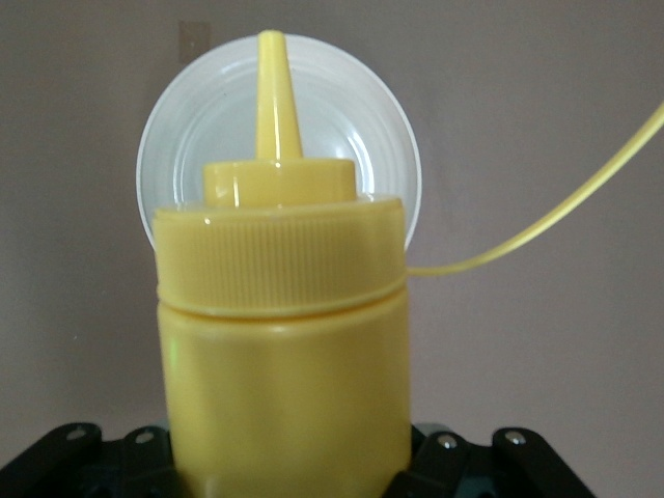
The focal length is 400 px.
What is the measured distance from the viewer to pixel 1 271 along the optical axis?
32.1 centimetres

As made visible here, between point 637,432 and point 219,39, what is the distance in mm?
435

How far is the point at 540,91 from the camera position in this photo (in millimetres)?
282

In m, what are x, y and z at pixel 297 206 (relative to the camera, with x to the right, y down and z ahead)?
(-0.007, -0.008, 0.072)

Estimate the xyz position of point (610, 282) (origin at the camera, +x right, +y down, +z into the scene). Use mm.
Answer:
(206, 24, 297)

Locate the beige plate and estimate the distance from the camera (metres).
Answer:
(348, 114), 0.279 metres

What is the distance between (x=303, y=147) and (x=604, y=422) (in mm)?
314

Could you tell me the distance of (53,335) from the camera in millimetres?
326

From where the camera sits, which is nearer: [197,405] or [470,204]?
[197,405]

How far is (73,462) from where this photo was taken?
3.82 inches

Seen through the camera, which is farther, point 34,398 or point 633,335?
point 34,398

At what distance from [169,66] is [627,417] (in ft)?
1.439

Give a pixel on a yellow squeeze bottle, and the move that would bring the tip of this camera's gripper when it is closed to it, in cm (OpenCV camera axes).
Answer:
(285, 342), offset (0.2, -4.3, -9.2)

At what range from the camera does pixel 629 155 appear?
11.11 inches

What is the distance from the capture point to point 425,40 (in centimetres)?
28.1

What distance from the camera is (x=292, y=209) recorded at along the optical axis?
7.0 centimetres

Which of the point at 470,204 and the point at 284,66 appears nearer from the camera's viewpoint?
the point at 284,66

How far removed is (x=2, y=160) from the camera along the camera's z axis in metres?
0.309

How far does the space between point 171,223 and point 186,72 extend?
235 millimetres
